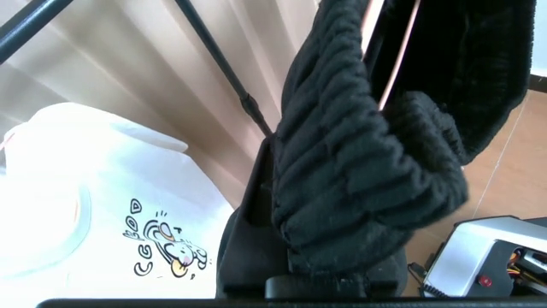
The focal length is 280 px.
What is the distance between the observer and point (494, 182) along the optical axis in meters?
1.16

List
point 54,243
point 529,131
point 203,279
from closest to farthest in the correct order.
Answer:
point 54,243, point 203,279, point 529,131

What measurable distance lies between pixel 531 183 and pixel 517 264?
38.2cm

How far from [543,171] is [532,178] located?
48 millimetres

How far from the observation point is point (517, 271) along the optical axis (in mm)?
921

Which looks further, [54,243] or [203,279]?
[203,279]

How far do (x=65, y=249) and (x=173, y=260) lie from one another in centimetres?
22.2

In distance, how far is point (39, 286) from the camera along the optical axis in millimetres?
361

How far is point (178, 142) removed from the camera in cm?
71.6

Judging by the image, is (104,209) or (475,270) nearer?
(104,209)

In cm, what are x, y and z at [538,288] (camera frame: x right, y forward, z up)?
(82.4, 84.9, -41.4)

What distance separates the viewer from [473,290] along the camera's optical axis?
2.684 ft

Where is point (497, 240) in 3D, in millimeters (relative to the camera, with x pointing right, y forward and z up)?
(696, 841, -266)

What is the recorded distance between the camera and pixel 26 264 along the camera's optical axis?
1.157 feet

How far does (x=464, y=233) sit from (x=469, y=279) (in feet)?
0.46

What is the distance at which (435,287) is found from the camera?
0.84m

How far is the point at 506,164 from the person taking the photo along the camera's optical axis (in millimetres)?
1172

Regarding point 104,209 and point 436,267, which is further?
point 436,267

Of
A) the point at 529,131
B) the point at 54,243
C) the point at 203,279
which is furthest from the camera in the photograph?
the point at 529,131

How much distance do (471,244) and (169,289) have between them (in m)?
0.88

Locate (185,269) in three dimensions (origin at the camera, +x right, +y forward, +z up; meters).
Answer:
(-0.185, 0.607, -0.254)

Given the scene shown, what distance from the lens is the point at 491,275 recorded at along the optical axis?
0.84 m

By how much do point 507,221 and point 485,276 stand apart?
0.647 ft
